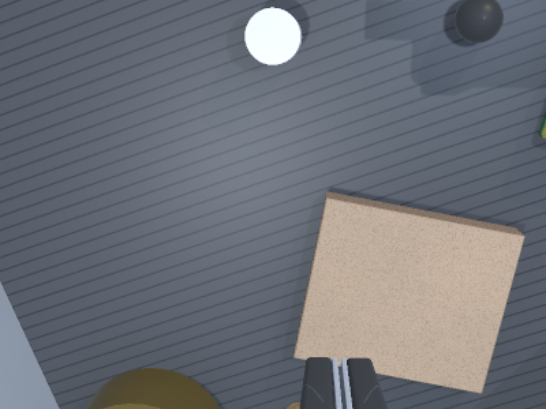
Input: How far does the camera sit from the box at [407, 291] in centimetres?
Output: 42.7 cm
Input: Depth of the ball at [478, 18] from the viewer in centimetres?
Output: 38.0 cm
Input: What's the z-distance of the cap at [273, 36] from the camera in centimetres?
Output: 38.9 cm
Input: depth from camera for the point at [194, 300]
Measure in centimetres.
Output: 46.2 cm
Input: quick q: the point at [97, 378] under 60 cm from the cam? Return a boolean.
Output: True
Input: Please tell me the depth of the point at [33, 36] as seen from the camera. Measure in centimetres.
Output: 42.8 cm
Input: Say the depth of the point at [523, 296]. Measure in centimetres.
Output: 44.5 cm
